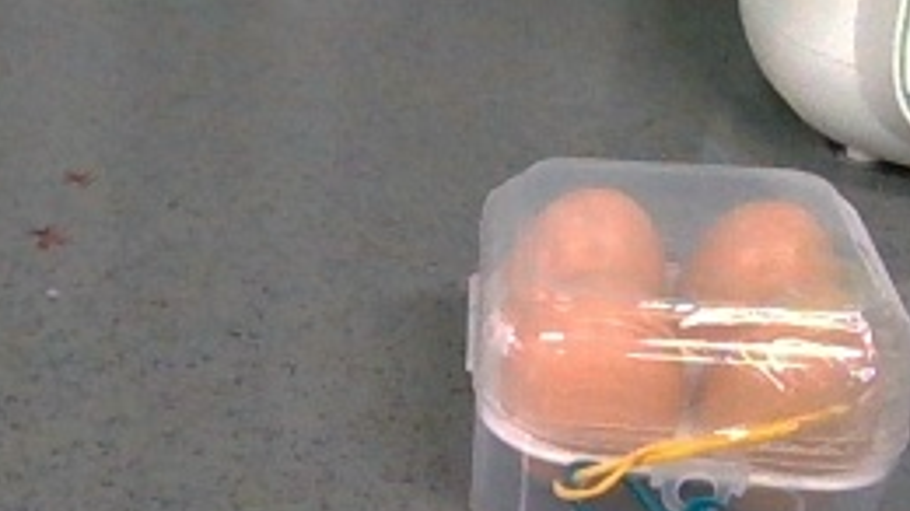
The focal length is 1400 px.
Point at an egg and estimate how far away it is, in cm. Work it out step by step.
Position in the image: (586, 358)
Endpoints: (498, 372), (684, 372)
Size in pixels = 684 − 498 = 186 px
Real size ≈ 4.1 cm
Depth = focal length × real size ÷ size in pixels = 1400 × 4.1 ÷ 186 = 30.9 cm
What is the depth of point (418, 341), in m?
0.42
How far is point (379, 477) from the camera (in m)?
0.36
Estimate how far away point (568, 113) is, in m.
0.59
